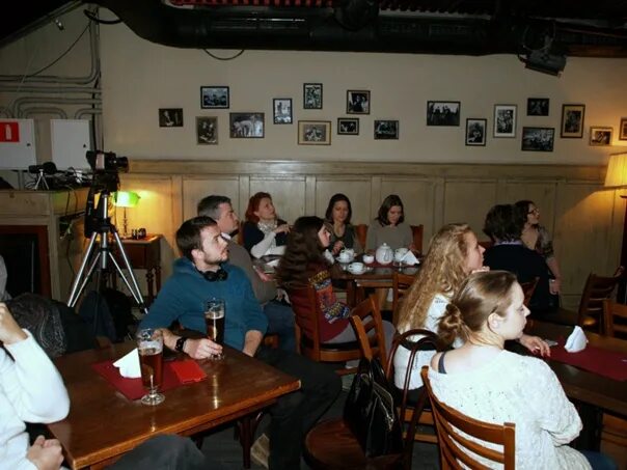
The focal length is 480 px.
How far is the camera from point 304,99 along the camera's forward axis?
17.5 ft

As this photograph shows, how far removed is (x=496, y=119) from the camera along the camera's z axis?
5457mm

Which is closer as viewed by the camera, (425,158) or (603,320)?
(603,320)

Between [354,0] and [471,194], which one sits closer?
[354,0]

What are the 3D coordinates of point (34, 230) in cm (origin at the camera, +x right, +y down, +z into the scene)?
(-247, -4, 429)

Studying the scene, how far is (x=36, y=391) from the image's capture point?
1.31 metres

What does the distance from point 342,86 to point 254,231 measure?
2108 millimetres

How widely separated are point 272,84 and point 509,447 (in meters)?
4.73

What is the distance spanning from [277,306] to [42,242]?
244cm

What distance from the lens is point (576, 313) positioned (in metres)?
3.35

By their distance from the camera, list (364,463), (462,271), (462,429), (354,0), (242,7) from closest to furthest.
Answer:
1. (462,429)
2. (364,463)
3. (462,271)
4. (354,0)
5. (242,7)

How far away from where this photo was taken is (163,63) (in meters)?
5.24

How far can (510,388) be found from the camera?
1.38m

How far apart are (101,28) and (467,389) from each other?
5.38m

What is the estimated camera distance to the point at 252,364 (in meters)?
1.74

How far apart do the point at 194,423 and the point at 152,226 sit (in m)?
4.36

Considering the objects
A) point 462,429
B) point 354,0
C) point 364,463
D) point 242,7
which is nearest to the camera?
point 462,429

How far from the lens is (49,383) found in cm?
133

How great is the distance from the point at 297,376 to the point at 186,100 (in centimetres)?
392

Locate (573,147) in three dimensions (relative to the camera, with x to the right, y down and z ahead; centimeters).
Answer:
(297, -100, 552)

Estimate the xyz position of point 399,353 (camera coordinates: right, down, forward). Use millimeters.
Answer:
(391, 541, 2207)

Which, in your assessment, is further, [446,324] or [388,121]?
[388,121]

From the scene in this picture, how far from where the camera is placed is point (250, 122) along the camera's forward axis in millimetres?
5332
